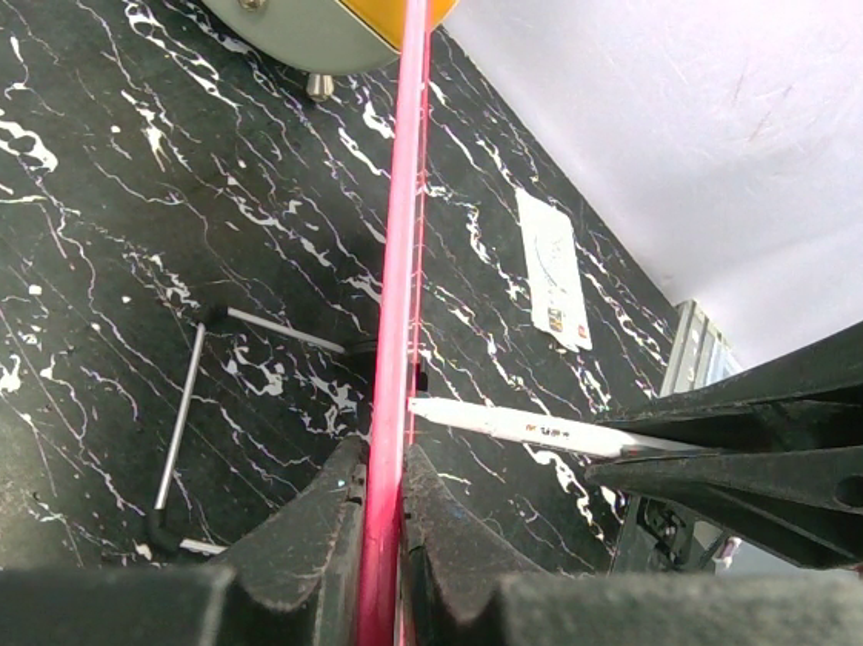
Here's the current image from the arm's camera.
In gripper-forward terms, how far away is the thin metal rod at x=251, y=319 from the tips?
That'd be 0.225 m.
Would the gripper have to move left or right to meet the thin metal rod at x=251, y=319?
Pretty sure it's left.
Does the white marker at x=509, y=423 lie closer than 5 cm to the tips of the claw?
no
